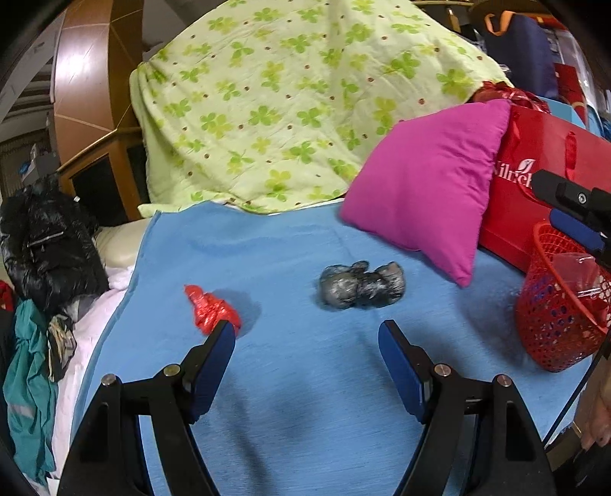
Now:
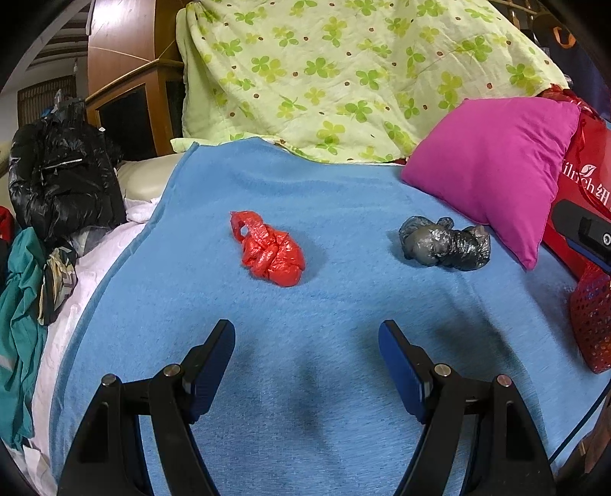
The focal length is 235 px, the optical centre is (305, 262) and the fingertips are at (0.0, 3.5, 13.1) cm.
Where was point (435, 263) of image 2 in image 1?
[349, 305]
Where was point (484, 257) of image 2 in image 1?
[396, 292]
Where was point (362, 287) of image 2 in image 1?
[285, 335]
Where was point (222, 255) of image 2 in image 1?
[183, 318]
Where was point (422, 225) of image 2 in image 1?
[336, 274]
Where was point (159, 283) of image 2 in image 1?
[141, 344]
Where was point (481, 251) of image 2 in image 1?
[392, 288]
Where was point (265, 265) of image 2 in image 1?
[208, 327]
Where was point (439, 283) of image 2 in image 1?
[353, 323]
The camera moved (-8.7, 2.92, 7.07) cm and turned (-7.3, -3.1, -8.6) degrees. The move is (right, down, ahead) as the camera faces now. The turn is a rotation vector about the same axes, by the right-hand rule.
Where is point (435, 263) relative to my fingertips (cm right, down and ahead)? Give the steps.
Match in image 1: (349, 305)
Lens distortion: too large to triangulate
Depth ~ 25.6 cm
Right of the camera ~ 16.0 cm
Down from the camera ~ 0.2 cm
From the fingertips = (right, down, depth) - fingertips = (16.0, 0.2, 25.6) - (0.0, 3.5, 13.1) = (16.0, -3.3, 12.5) cm
Would closing now pinch that exact spot? no
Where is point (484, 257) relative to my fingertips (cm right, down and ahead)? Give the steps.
Match in image 1: (396, 292)
Lens distortion: too large to triangulate
Depth ~ 23.2 cm
Right of the camera ~ 22.5 cm
Down from the camera ~ -0.6 cm
From the fingertips = (right, down, depth) - fingertips = (22.5, -0.6, 23.2) - (0.0, 3.5, 13.1) = (22.5, -4.1, 10.1) cm
Would closing now pinch that exact spot? no
